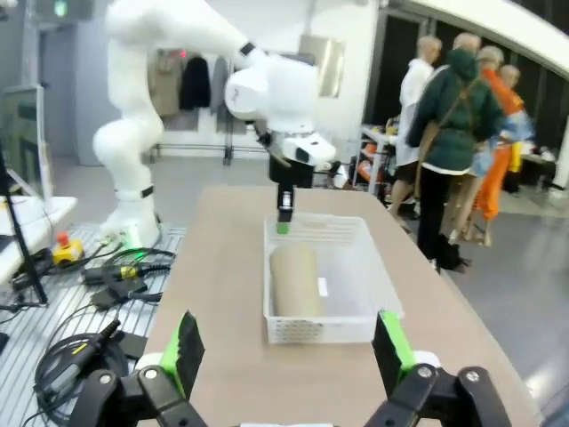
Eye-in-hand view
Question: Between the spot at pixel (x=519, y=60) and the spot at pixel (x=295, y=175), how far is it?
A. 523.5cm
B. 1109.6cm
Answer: A.

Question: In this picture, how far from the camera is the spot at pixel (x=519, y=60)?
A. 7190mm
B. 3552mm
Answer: B.

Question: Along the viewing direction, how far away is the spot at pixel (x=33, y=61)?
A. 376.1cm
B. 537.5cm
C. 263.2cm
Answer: C.

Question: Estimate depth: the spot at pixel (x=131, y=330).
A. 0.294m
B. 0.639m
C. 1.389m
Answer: B.

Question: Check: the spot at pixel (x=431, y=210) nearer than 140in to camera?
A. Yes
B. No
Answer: A.

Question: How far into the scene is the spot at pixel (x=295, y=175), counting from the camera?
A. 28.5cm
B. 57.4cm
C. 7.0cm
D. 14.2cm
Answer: B.

